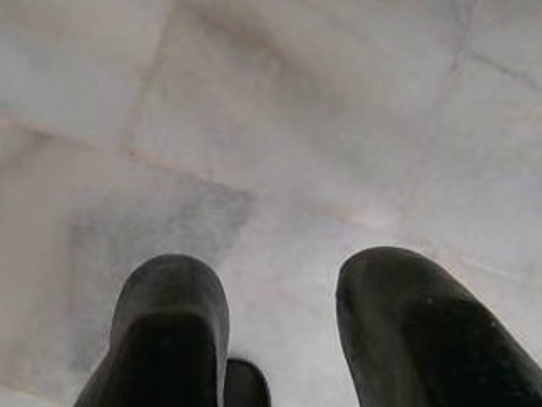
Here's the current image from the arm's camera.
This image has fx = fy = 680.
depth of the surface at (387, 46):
68 cm
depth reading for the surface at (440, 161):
67 cm
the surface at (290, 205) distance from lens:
65 cm
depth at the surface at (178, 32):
67 cm
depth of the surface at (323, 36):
68 cm
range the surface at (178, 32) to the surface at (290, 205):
20 cm
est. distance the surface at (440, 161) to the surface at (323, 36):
16 cm
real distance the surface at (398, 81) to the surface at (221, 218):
21 cm
